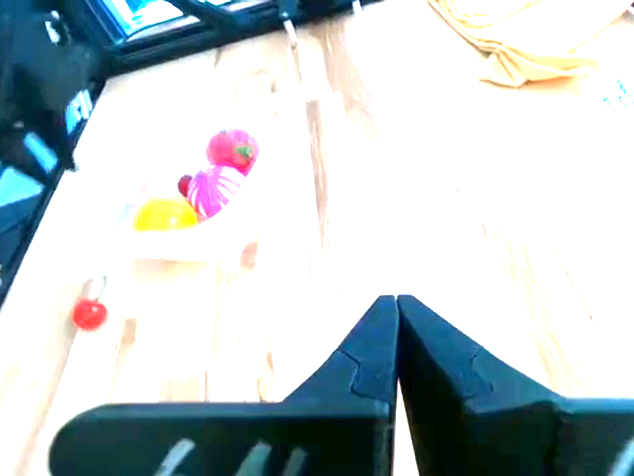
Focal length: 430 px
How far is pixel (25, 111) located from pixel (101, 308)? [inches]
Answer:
6.4 in
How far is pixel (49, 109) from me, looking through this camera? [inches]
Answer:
13.9 in
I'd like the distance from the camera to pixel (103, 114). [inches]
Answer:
25.1 in
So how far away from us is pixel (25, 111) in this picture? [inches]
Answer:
13.6 in
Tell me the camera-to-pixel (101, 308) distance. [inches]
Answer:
15.0 in
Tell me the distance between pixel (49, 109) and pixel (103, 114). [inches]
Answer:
12.1 in
